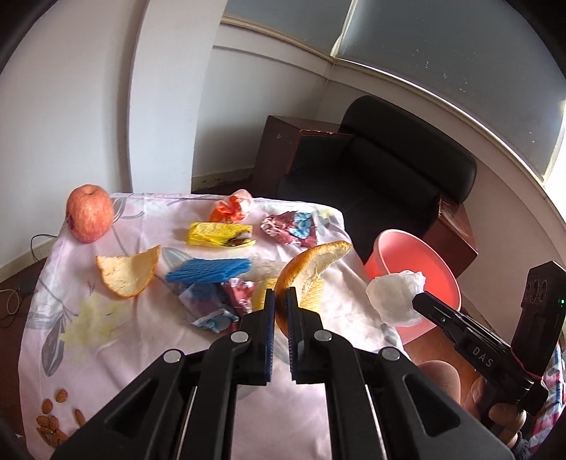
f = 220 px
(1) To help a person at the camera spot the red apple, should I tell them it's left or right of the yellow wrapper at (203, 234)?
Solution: left
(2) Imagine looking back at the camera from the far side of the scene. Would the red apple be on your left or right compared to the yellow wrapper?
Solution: right
